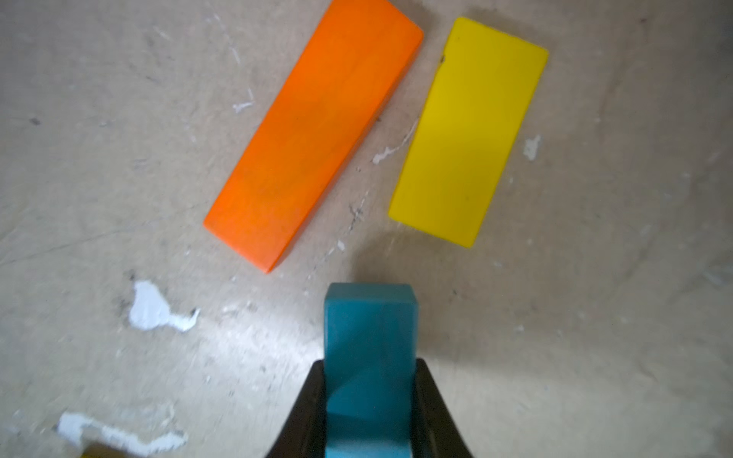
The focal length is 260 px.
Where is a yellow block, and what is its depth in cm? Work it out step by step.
Location: (487, 77)
Endpoints: (422, 115), (510, 150)
Size in pixels = sqrt((510 - 422)**2 + (150 - 115)**2) = 95 px
True size ~ 2.9 cm
Depth = focal length * true size / size in pixels = 260 * 2.9 / 95 = 7.9 cm
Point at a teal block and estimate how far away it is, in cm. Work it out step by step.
Location: (370, 313)
Endpoints: (324, 370), (414, 371)
Size in pixels = sqrt((414 - 324)**2 + (371 - 370)**2) = 90 px
True size ~ 2.9 cm
Depth = focal length * true size / size in pixels = 260 * 2.9 / 90 = 8.4 cm
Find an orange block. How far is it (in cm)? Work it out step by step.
Location: (355, 61)
Endpoints: (273, 103), (351, 152)
Size in pixels = sqrt((351 - 273)**2 + (152 - 103)**2) = 92 px
True size ~ 2.9 cm
Depth = focal length * true size / size in pixels = 260 * 2.9 / 92 = 8.2 cm
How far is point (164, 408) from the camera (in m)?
0.118
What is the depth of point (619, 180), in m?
0.095
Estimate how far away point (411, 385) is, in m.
0.083
